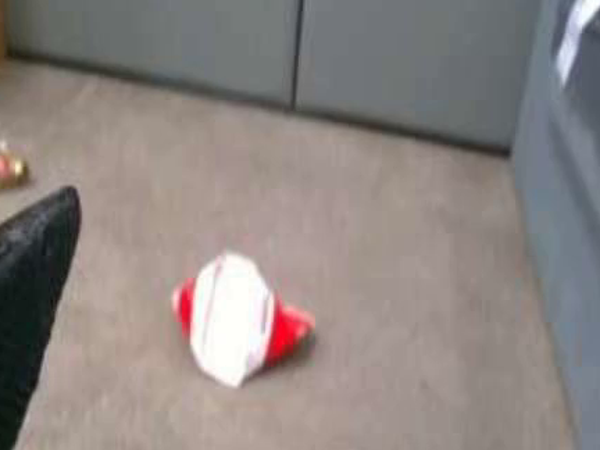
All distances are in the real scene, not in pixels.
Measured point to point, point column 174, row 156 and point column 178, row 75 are 9.7 inches apart.
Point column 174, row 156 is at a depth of 40.4 inches.
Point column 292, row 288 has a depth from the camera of 32.0 inches.
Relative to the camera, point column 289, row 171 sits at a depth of 40.4 inches.
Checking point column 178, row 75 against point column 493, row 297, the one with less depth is point column 493, row 297.
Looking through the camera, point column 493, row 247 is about 36.7 inches away.
